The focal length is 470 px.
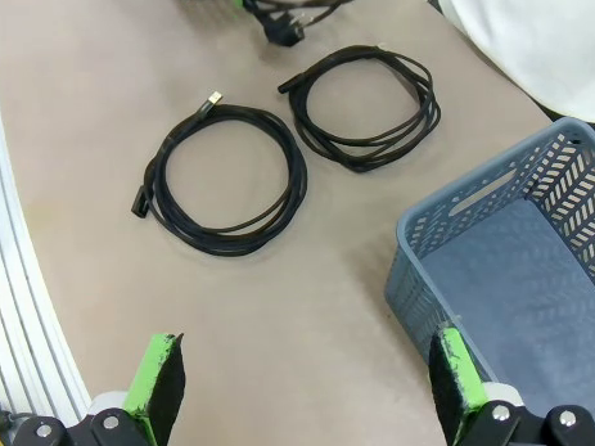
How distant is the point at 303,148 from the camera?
493 millimetres

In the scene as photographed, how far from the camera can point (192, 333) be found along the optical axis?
0.408 m

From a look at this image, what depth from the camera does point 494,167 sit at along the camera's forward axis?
1.124 feet

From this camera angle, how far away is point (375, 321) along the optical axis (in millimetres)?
412

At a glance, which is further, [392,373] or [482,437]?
[392,373]

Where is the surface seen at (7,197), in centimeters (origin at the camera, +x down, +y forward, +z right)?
(-3.7, 62.3, -45.0)

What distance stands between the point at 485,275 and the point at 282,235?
0.665 ft

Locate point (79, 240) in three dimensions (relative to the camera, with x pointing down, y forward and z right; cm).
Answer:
(2.0, 44.6, -22.6)

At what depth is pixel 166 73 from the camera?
0.541 meters

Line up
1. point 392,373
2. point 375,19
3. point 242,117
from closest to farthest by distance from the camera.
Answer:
point 392,373
point 242,117
point 375,19

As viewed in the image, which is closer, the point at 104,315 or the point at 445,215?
the point at 445,215

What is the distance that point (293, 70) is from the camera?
0.542m

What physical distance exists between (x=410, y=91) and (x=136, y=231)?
34.9cm

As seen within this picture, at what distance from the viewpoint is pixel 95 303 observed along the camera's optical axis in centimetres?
41.7

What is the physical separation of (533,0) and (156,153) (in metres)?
0.481

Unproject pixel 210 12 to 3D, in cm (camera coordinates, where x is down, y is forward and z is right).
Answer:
(-29.1, 59.1, -12.2)

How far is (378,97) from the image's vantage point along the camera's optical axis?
1.720ft

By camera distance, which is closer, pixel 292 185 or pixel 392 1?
pixel 292 185

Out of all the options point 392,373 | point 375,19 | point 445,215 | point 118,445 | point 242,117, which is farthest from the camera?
point 375,19

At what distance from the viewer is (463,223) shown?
0.416 meters

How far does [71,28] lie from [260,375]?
0.550 m

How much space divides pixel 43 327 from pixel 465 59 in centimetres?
65.8

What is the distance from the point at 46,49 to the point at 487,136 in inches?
23.82
